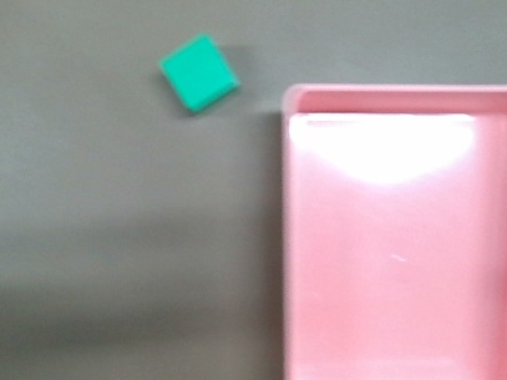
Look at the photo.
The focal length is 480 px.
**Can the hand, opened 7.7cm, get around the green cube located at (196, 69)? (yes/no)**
Yes.

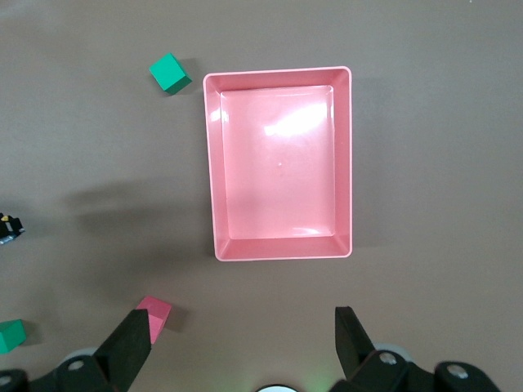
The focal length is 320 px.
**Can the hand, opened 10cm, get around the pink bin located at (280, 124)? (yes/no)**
No.

